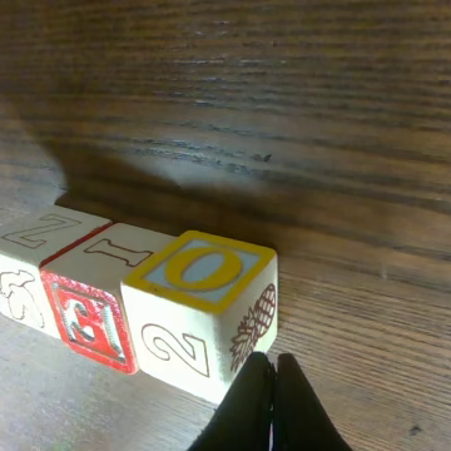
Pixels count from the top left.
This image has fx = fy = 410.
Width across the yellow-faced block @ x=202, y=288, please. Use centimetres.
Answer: 4.4 cm
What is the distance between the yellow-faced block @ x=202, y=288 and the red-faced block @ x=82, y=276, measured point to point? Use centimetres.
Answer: 3.6 cm
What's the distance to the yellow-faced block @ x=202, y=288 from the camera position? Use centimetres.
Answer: 9.6 cm
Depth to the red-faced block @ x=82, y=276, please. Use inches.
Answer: 4.2 in
